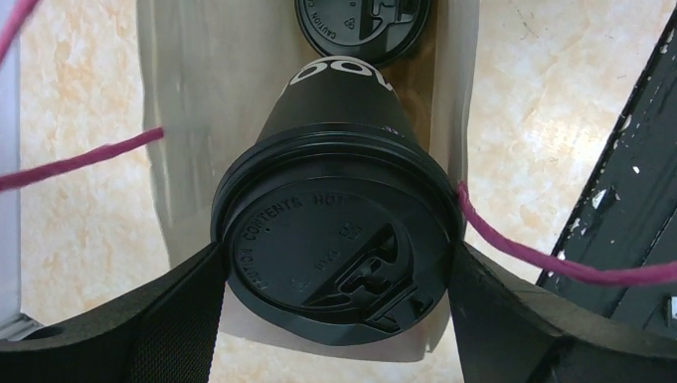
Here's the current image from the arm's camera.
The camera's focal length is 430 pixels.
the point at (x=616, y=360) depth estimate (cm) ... 5.6
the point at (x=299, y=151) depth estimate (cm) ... 13.0
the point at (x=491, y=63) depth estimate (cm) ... 37.4
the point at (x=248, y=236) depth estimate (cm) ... 13.8
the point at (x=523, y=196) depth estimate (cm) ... 39.0
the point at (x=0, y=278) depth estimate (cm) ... 70.8
